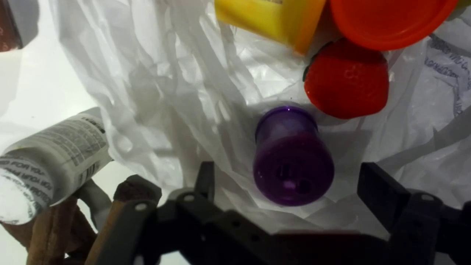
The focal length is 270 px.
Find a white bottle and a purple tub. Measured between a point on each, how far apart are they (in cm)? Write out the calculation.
White bottle: at (69, 155), depth: about 17.3 cm
Purple tub: at (293, 169), depth: about 15.1 cm
Offset in the image plane: about 13.9 cm
Depth offset = 17.3 - 15.1 = 2.2 cm
Total distance = sqrt(offset in the image plane^2 + depth offset^2) = sqrt(13.9^2 + 2.2^2) = 14.1 cm
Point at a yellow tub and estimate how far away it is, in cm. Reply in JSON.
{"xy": [270, 18], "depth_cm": 13.6}
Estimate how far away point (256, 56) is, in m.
0.180
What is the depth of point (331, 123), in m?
0.191
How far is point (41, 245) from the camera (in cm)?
20.0
